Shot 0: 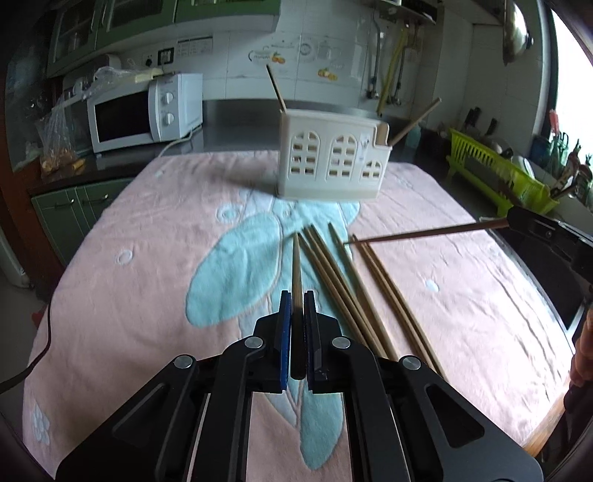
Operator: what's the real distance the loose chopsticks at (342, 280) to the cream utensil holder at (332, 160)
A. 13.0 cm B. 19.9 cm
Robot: B. 19.9 cm
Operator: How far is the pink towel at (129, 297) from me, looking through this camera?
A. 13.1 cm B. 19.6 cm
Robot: B. 19.6 cm
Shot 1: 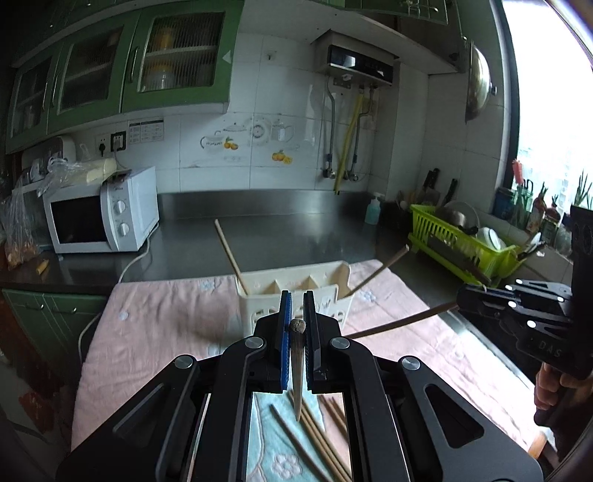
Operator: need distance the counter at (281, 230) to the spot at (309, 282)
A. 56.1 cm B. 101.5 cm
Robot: A. 56.1 cm
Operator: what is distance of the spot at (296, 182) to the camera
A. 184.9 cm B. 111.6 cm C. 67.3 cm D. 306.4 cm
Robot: B. 111.6 cm
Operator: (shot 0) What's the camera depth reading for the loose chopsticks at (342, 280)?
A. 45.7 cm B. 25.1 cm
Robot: B. 25.1 cm
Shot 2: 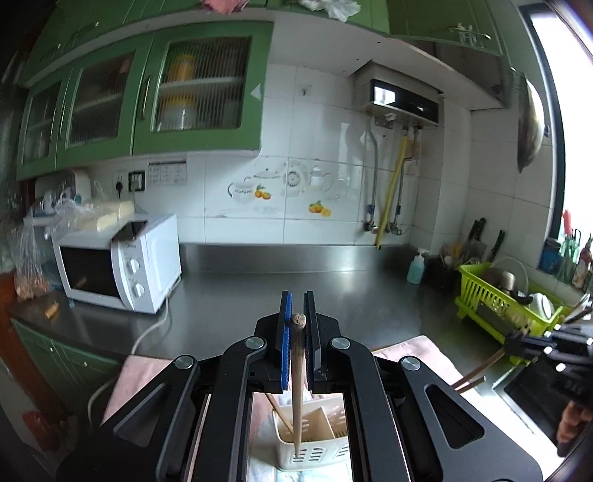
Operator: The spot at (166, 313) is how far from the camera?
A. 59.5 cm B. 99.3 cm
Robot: A. 59.5 cm
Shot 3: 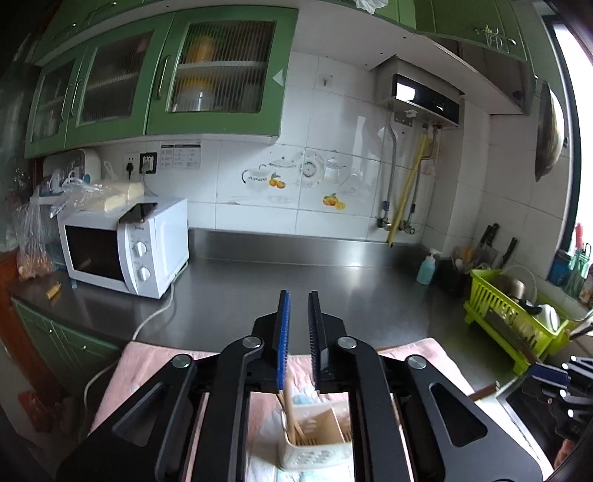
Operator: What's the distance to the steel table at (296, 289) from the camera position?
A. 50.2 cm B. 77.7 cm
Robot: B. 77.7 cm
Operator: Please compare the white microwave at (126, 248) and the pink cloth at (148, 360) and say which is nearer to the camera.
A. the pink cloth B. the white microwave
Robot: A. the pink cloth
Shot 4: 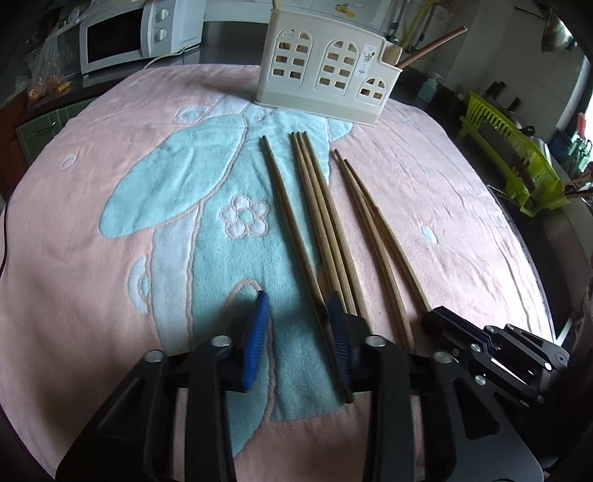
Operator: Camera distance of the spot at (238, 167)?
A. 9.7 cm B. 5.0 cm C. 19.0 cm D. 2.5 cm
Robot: C. 19.0 cm
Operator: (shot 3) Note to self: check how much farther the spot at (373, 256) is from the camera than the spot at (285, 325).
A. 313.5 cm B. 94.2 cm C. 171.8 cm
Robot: B. 94.2 cm
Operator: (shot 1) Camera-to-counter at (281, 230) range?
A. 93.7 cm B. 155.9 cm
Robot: A. 93.7 cm
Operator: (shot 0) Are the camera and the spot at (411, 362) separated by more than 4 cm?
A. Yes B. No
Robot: A. Yes
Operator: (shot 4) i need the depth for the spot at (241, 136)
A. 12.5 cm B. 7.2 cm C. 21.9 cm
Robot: C. 21.9 cm
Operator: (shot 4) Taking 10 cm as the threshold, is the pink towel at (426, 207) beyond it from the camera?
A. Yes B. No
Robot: A. Yes
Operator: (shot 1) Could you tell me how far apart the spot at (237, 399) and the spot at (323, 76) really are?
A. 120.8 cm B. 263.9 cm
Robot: A. 120.8 cm
